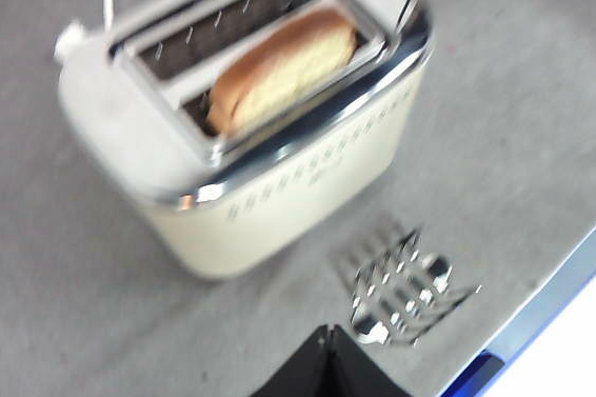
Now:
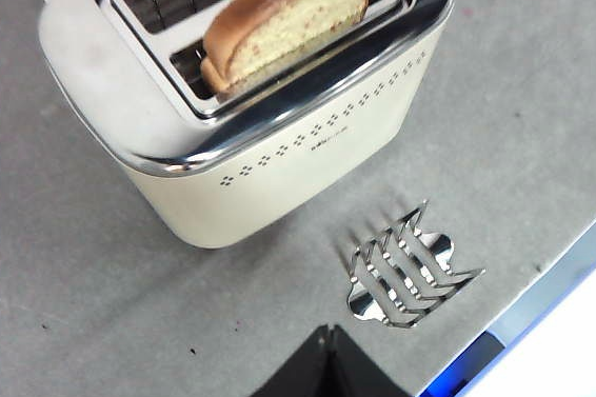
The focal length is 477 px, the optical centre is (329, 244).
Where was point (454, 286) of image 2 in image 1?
[453, 305]
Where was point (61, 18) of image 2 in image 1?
[81, 73]
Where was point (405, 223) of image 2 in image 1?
[403, 247]
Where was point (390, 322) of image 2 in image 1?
[392, 341]
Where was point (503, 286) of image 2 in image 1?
[500, 304]
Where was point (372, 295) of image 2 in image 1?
[374, 316]
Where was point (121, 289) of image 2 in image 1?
[135, 320]
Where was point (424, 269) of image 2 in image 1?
[423, 289]
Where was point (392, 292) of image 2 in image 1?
[394, 313]
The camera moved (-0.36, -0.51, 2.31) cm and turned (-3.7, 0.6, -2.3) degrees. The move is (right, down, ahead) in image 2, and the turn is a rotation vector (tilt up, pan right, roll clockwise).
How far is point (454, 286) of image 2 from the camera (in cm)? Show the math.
In image 1: (453, 305)
Lens distortion: small
With the camera's turn undone = (453, 305) rotated by (3.7, -0.6, 2.3) degrees = (445, 279)
Parallax in x = 445 - 454 = -9 px, too small to triangulate
Estimated depth: about 43.8 cm
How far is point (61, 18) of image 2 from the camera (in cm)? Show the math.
In image 1: (81, 73)
Lens distortion: small
With the camera's turn undone = (81, 73) rotated by (3.7, -0.6, 2.3) degrees = (76, 26)
Parallax in x = 76 - 61 = 15 px
Pixels from centre = 76 - 329 = -253 px
Depth = (focal length * move right - pixels from centre * move ahead) / parallax = (477 * (-0.36) - (-253) * 2.31) / 15 = (-171.72 - (-584.43)) / 15 = 412.71 / 15 = 27.5 cm
